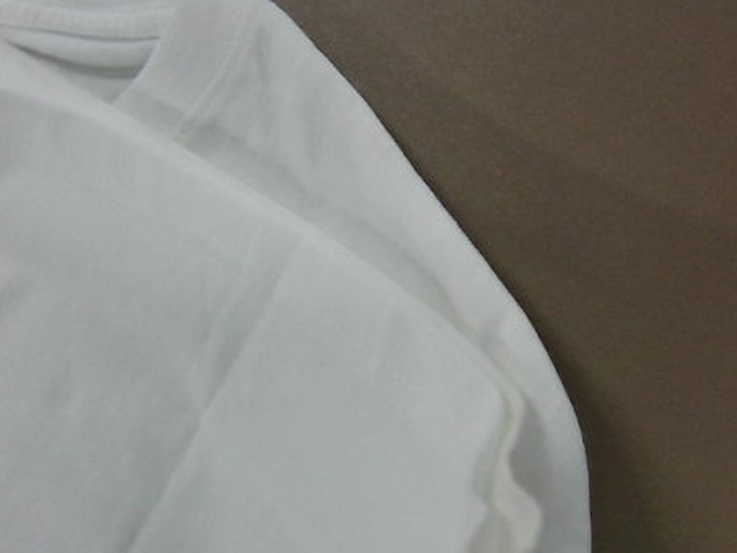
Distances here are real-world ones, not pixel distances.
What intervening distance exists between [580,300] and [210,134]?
0.389 feet

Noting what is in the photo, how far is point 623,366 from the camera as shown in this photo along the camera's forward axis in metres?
0.197

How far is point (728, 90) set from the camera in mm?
192

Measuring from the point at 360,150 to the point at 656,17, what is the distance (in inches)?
3.51

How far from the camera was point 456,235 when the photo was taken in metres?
0.208

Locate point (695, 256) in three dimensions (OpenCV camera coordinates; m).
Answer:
(0.086, -0.005, 0.193)

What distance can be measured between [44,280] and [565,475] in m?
0.167

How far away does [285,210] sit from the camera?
22.1cm

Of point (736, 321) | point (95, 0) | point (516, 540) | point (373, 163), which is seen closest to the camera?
point (516, 540)

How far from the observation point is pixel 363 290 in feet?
0.705

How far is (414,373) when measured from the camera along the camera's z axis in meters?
0.208

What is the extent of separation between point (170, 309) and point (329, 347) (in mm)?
51

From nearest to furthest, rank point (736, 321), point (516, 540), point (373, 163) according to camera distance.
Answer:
1. point (516, 540)
2. point (736, 321)
3. point (373, 163)

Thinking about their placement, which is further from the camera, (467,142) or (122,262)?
(122,262)

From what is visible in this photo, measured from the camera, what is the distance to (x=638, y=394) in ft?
0.643

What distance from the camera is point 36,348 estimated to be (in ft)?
0.792

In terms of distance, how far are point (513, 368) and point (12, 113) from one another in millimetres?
176

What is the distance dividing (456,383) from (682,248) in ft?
0.228

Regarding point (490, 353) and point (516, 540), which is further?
point (490, 353)

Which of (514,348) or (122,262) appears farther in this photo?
(122,262)

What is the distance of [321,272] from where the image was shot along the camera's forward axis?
21.8 cm

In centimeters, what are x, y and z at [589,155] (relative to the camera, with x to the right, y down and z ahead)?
(6.0, -3.3, 20.1)

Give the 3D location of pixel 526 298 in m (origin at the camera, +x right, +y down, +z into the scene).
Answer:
(0.043, 0.006, 0.204)
